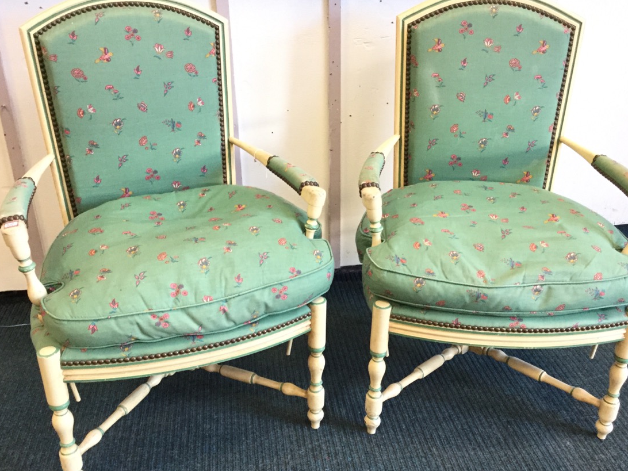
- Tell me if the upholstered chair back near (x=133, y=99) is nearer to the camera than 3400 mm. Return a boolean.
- True
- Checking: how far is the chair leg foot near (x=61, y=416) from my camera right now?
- Approx. 167 cm
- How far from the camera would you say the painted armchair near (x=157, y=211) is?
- Approx. 191 cm
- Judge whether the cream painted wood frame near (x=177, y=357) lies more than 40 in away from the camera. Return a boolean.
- True
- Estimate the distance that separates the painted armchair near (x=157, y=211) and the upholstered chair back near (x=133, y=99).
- Approx. 27 cm
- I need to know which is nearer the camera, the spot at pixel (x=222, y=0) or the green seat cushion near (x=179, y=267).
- The green seat cushion near (x=179, y=267)
